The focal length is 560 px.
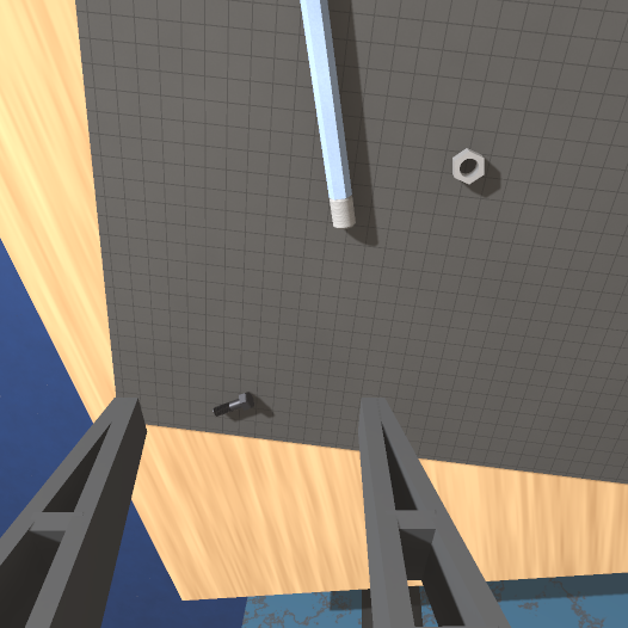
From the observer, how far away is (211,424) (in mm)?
339

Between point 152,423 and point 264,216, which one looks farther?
point 152,423

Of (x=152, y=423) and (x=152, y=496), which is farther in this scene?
(x=152, y=496)

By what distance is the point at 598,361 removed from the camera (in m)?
0.30

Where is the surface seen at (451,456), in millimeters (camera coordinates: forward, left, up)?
(337, -84, -86)

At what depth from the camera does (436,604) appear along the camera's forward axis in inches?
3.28

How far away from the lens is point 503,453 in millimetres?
332

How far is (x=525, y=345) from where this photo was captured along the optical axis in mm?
296

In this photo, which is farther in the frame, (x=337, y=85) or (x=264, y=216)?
(x=264, y=216)

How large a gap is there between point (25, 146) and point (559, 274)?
26.7 centimetres

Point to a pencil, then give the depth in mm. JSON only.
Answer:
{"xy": [327, 100], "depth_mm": 235}

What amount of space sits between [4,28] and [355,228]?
178mm

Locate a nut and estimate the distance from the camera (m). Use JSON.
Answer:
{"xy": [474, 173], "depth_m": 0.250}

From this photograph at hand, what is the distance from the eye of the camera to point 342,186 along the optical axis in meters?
0.25

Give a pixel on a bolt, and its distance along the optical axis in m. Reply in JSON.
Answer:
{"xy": [234, 405], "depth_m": 0.321}

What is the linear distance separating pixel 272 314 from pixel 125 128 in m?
0.12

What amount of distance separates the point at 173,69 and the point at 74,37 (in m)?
0.04

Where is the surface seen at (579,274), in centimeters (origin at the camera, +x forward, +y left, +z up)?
(27.4, -13.1, 2.0)

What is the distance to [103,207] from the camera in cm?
27.7

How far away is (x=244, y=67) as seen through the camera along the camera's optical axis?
24.1 cm
